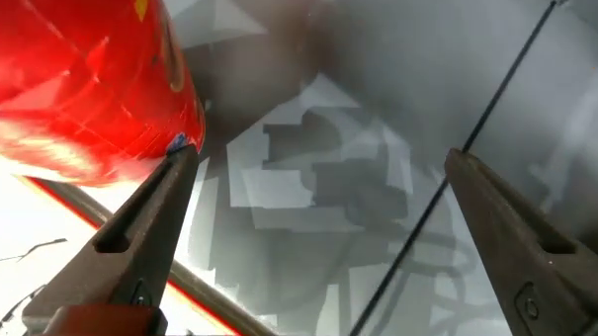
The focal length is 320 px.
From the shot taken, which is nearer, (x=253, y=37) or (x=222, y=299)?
(x=222, y=299)

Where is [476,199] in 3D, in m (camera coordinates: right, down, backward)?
(0.055, 0.010, -0.100)

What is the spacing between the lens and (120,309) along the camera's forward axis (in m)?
0.061

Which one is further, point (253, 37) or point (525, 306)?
point (253, 37)

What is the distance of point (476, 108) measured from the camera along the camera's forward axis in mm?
205

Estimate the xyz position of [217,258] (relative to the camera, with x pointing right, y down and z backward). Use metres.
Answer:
(-0.040, 0.045, -0.161)

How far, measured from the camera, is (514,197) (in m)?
0.090

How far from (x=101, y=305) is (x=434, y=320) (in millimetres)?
171

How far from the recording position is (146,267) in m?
0.079

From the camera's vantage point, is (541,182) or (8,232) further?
(541,182)

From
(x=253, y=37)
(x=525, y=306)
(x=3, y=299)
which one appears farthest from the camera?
(x=253, y=37)

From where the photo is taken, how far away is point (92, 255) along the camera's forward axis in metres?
0.072

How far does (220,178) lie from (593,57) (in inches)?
10.45

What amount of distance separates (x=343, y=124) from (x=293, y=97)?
0.033m

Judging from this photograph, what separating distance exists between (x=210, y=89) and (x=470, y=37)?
0.578ft

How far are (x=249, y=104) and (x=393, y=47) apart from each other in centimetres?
10.0

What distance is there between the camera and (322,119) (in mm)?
186

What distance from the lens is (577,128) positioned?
212 mm

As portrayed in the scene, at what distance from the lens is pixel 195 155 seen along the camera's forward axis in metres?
0.119

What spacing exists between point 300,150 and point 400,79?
80 millimetres

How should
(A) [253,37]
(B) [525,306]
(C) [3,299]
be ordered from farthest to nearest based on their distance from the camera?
1. (A) [253,37]
2. (C) [3,299]
3. (B) [525,306]

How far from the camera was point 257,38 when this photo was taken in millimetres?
189

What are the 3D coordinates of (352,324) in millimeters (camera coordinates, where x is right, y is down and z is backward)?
(28, 82, -167)
